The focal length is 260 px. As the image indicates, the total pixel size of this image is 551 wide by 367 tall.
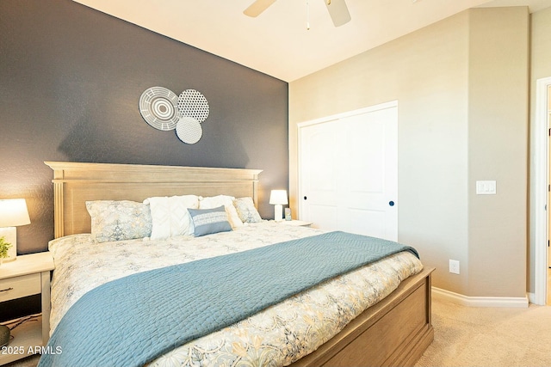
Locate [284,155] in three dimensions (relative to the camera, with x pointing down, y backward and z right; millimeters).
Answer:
(-459, -4168, 146)

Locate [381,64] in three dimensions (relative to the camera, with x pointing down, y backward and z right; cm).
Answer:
(-141, -306, 126)

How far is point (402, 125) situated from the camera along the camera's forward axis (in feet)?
9.49

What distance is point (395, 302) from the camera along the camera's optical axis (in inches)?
57.9

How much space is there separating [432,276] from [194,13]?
359 centimetres

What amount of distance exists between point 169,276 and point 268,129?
9.77ft

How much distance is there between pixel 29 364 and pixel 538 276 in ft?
13.5

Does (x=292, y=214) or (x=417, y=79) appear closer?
(x=417, y=79)

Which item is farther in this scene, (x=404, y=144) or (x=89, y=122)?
(x=404, y=144)

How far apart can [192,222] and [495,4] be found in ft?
11.2

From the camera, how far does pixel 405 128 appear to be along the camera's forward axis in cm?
287

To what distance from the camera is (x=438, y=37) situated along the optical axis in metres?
2.63

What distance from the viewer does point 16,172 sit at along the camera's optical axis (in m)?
2.08

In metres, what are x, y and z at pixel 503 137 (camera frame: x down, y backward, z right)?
(-0.42, -2.39, 2.11)

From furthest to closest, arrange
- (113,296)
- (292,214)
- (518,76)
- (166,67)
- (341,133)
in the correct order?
1. (292,214)
2. (341,133)
3. (166,67)
4. (518,76)
5. (113,296)

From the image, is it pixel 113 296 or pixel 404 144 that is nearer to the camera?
pixel 113 296

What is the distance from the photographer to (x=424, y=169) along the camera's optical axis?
273 centimetres

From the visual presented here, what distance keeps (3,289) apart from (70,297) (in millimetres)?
900

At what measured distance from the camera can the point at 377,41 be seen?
3000mm

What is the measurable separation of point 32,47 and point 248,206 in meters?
2.42

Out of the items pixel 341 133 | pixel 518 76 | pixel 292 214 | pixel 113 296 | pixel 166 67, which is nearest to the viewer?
pixel 113 296

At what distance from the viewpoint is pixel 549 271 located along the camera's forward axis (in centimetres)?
329

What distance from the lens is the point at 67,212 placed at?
2246 mm
